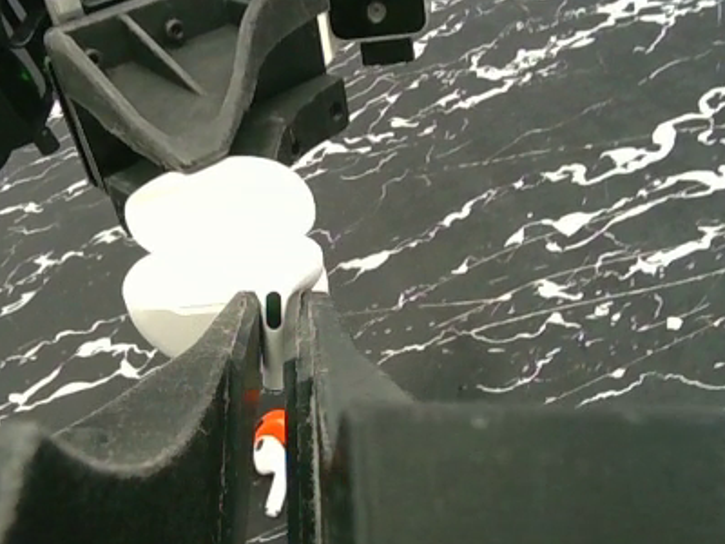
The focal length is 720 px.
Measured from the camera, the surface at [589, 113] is 44.3 centimetres away.
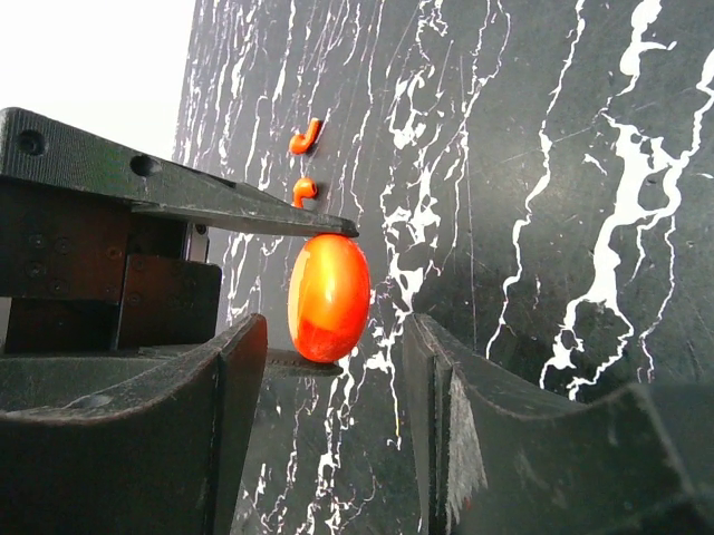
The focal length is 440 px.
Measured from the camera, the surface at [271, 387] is 35.6 centimetres away.
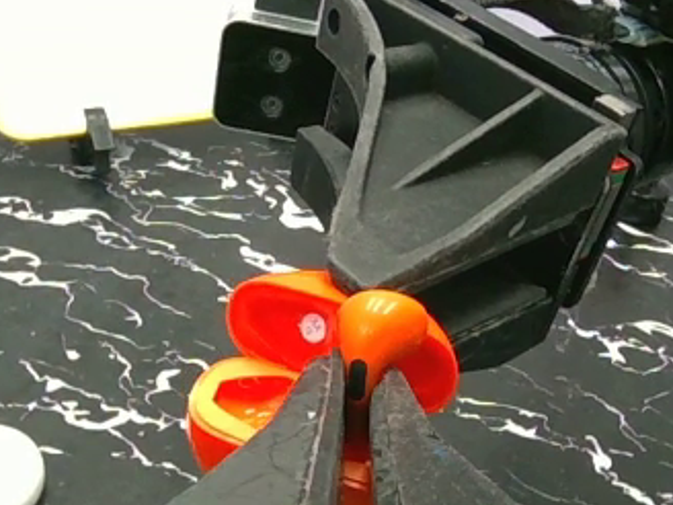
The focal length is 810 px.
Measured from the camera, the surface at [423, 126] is 20.6 centimetres away.
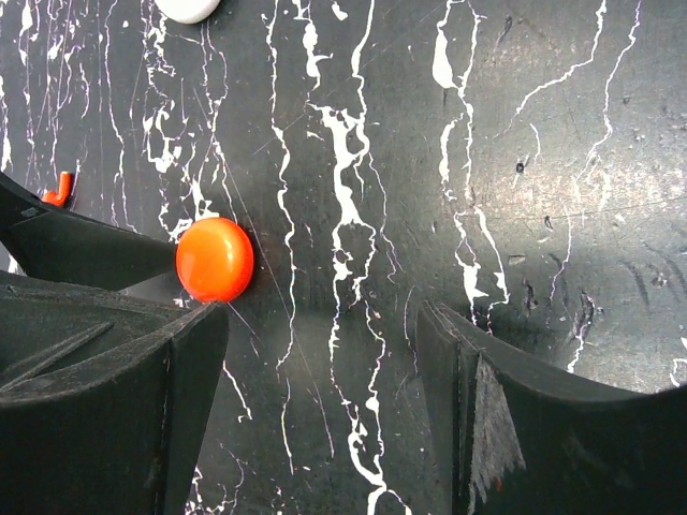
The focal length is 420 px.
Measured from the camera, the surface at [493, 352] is 9.4 centimetres away.
